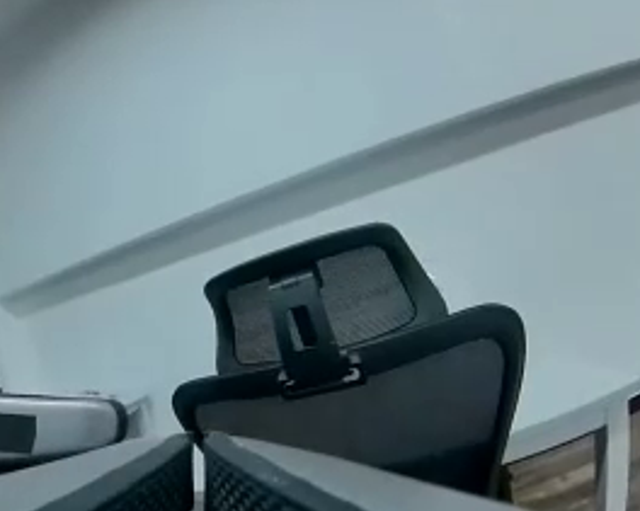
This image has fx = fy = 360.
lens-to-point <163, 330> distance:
152 centimetres
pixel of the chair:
<362, 357>
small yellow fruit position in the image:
not in frame
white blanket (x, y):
not in the image
